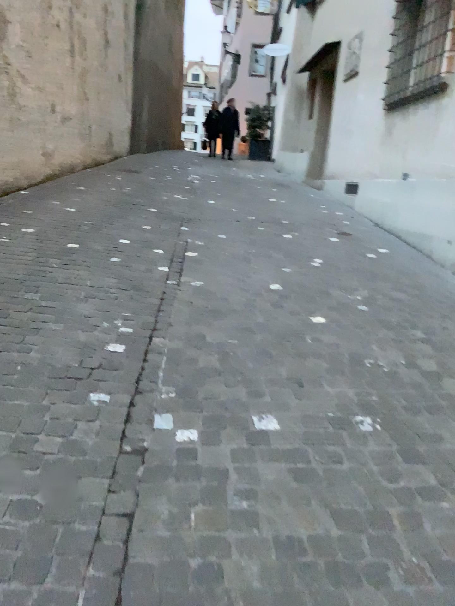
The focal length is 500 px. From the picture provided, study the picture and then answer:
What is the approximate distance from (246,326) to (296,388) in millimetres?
754

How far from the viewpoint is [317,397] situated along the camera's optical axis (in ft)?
7.70

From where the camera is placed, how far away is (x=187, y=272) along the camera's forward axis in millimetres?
4035

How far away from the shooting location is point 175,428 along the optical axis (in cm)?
207

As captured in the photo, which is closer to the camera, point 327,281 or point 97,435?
point 97,435

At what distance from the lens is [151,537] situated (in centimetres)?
153

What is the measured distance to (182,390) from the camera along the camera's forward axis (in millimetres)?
2359

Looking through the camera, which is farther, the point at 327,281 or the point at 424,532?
the point at 327,281

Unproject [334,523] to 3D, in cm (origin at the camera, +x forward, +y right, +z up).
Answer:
(162, 35, -74)

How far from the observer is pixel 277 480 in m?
1.79

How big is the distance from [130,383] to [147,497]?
77cm

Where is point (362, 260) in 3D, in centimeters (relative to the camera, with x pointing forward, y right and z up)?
(470, 127, 34)

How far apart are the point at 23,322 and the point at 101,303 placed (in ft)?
1.77

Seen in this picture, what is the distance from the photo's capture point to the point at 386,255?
16.2 feet

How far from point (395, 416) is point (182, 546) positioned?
1171mm

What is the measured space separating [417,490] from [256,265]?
276 centimetres

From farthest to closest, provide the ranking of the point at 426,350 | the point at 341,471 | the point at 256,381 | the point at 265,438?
the point at 426,350 > the point at 256,381 > the point at 265,438 > the point at 341,471

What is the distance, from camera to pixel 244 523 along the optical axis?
160 centimetres

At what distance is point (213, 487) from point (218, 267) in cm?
263

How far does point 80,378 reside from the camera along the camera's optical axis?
92.7 inches

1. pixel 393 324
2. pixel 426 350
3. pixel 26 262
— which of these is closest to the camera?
pixel 426 350

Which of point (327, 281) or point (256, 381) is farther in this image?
point (327, 281)

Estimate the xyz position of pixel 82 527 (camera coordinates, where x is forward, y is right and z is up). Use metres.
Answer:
(1.54, -0.44, -0.71)
